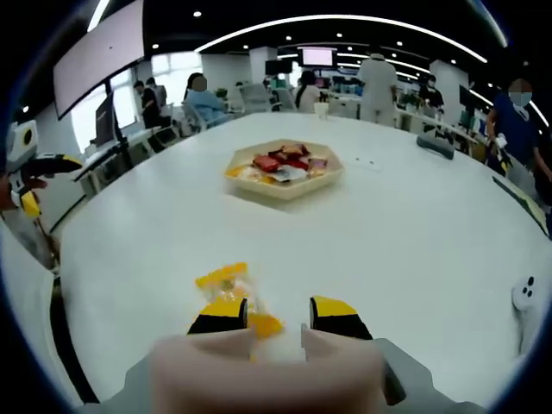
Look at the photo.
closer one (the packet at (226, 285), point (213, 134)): the packet at (226, 285)
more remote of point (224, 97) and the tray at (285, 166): point (224, 97)
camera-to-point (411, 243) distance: 18 centimetres
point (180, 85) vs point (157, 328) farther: point (180, 85)
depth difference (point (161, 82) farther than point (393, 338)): 292 centimetres
